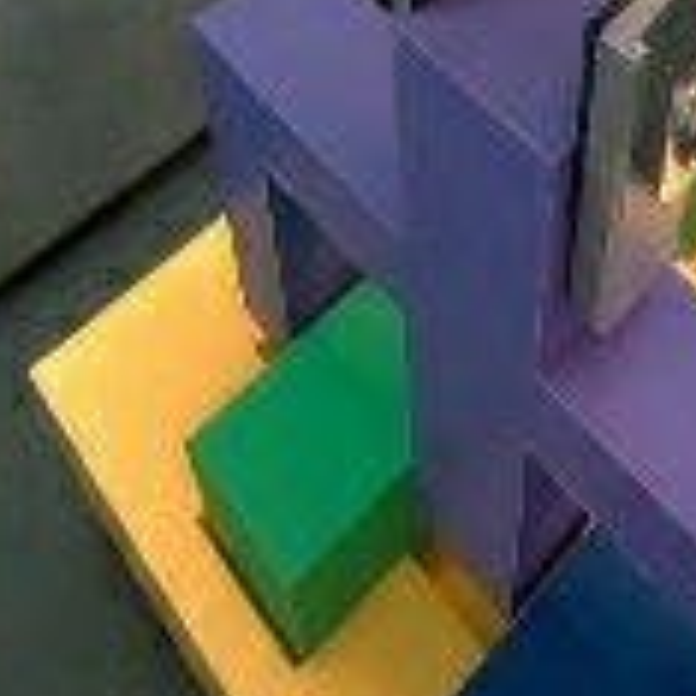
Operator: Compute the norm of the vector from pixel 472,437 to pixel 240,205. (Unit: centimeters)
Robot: Around 7.3 centimeters.
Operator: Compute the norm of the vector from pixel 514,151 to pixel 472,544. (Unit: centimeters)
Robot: Around 8.5 centimeters.
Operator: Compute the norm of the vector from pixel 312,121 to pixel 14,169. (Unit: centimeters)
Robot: Around 19.3 centimeters.
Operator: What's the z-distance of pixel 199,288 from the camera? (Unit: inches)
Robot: Around 10.4 inches.
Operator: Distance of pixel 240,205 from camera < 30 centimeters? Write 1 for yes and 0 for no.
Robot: 1
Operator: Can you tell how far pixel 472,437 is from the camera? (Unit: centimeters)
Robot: Around 17.2 centimeters.
